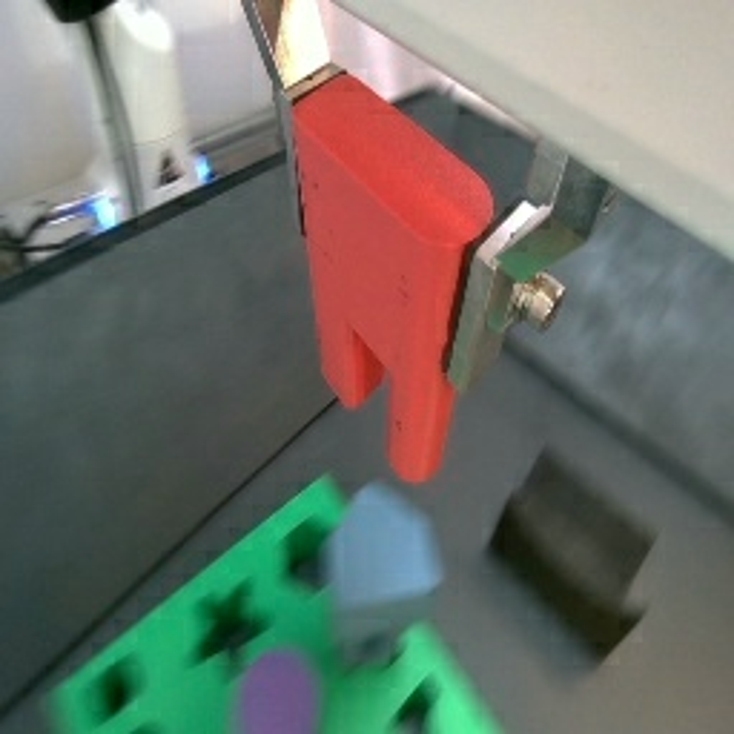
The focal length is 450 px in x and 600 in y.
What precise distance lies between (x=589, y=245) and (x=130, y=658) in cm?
60.3

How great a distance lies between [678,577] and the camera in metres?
0.447

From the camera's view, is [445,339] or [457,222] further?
[445,339]

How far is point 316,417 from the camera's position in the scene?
1.717 feet

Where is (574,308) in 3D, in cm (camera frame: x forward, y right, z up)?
(58.0, 28.1, 6.0)

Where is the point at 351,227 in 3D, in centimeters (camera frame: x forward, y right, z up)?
(13.0, -0.2, 3.1)

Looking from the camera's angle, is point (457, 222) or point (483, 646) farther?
point (483, 646)

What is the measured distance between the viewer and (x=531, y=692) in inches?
14.88

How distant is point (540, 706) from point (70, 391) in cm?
44.1

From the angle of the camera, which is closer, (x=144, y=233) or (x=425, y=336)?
(x=425, y=336)

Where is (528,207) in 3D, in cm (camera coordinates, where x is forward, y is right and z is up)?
(10.2, 3.9, 2.8)

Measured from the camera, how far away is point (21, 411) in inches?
13.88

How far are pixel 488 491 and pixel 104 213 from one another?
551 mm

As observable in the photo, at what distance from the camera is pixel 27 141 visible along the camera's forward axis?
77.3cm

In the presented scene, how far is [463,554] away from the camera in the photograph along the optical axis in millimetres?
443

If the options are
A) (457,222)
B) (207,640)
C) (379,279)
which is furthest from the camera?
(207,640)

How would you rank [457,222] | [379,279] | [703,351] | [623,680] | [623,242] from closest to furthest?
[457,222] < [379,279] < [623,680] < [703,351] < [623,242]

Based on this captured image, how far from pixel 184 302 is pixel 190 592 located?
0.202 metres

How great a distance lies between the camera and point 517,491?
0.483 metres

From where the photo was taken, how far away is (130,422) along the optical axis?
15.75 inches

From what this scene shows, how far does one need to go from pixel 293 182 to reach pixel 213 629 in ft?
1.007

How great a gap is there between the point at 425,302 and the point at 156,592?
0.380 m

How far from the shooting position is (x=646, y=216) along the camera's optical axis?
0.559 m
